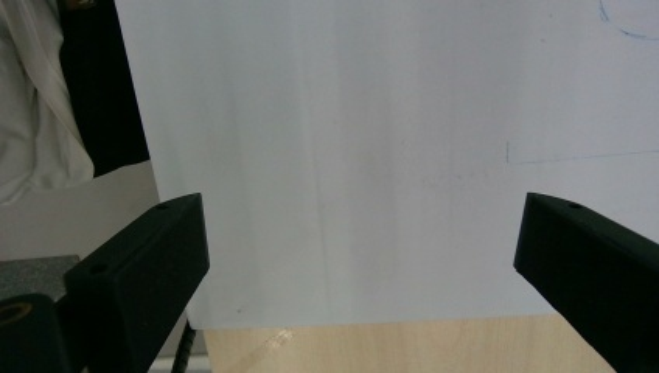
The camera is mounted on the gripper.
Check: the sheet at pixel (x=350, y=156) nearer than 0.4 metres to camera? yes
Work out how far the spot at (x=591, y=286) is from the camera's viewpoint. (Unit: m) Its depth is about 0.074 metres.
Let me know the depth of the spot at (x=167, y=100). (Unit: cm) The camera is 26.9 centimetres from the spot at (x=167, y=100).
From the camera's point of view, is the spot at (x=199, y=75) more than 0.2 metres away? yes
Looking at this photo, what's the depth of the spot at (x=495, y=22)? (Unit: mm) It's roughly 246 millimetres from the lens.
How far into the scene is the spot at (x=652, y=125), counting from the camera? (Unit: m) About 0.260 metres from the camera.
